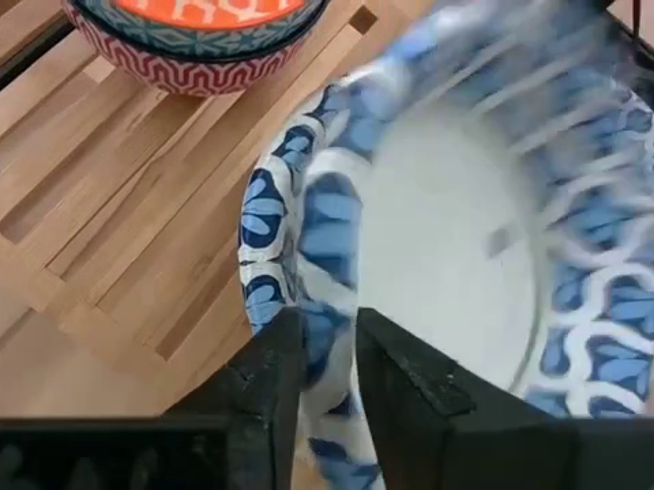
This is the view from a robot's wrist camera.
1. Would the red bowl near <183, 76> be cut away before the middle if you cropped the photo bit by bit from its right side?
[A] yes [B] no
B
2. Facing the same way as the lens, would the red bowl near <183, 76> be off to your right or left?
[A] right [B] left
B
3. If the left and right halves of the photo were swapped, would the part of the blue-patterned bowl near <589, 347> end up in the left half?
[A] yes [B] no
A
